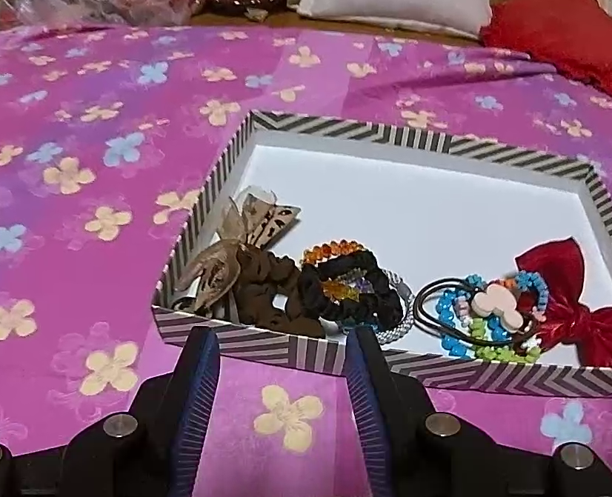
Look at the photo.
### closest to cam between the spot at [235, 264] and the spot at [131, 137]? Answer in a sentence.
It's the spot at [235, 264].

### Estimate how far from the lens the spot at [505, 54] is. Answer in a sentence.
Its depth is about 62.5 cm.

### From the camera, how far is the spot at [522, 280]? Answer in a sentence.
It's about 27.4 cm away.

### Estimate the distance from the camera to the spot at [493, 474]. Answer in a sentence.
That's 6.6 cm.

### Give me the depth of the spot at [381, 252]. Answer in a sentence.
I'd estimate 32.1 cm.

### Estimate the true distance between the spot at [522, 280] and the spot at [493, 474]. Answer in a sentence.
That's roughly 23.7 cm.

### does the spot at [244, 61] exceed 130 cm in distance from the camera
No

